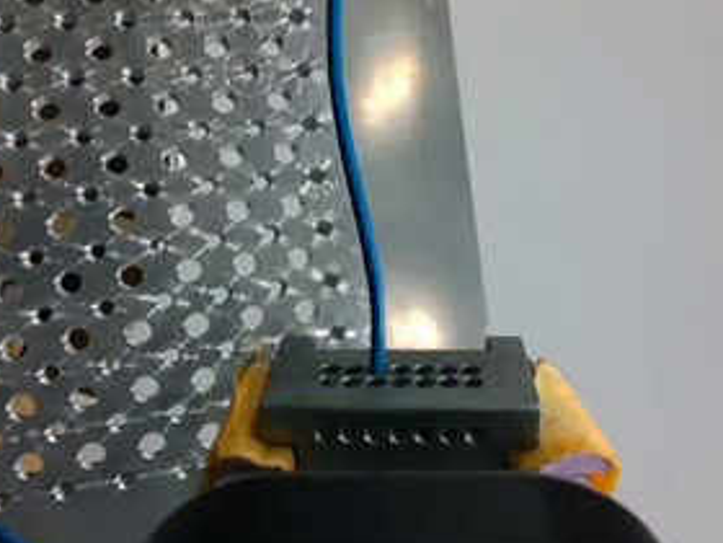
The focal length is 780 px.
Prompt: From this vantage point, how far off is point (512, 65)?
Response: About 31.7 centimeters.

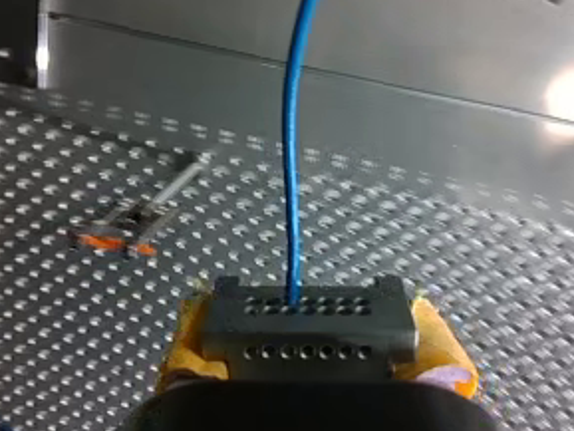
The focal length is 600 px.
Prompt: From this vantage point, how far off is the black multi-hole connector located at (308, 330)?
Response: About 12.4 centimeters.

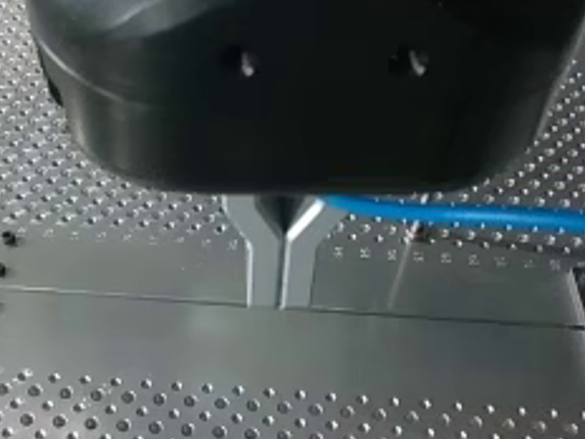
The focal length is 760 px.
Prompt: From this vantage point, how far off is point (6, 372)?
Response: About 48.2 centimeters.

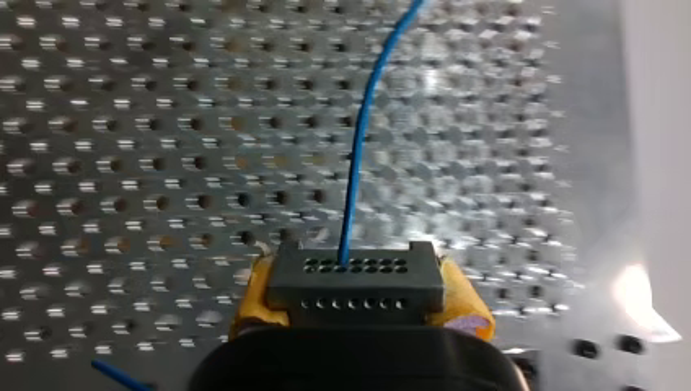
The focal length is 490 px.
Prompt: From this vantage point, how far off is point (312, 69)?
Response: About 26.0 centimeters.

